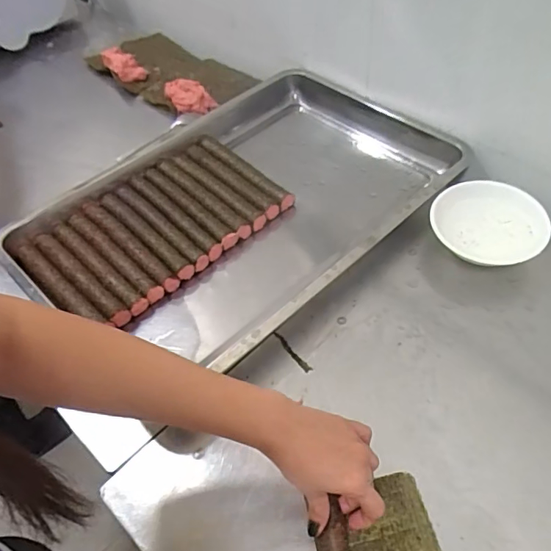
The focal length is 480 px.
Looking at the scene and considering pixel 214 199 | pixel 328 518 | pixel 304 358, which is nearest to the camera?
pixel 328 518

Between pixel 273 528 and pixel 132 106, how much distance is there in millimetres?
784

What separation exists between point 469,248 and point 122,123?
644mm

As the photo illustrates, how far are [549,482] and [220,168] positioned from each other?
0.580 metres

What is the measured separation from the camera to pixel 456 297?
585 millimetres

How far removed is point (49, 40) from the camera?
1.080 m

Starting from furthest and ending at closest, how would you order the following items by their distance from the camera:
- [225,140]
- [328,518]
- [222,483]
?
[225,140], [222,483], [328,518]

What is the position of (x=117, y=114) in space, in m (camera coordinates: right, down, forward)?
(-0.290, -0.295, 0.918)

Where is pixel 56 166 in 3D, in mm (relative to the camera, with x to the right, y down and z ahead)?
(-363, -181, 832)

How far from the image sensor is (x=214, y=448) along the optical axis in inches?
19.33

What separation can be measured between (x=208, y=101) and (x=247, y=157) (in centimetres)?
15.6

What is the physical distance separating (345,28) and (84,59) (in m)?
0.524

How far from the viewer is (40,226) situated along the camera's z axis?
697 millimetres

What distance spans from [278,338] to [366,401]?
127mm

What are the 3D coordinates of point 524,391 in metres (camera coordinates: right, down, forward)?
(0.268, 0.124, 0.496)

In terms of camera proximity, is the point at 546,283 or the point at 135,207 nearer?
the point at 546,283

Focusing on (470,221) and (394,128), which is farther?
(394,128)

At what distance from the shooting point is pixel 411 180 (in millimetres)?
711

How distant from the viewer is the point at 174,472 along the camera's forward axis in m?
0.482

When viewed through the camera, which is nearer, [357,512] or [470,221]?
[357,512]

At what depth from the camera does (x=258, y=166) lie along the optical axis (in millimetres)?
773

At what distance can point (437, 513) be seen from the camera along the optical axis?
17.04 inches

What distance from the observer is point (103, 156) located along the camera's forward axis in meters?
0.832
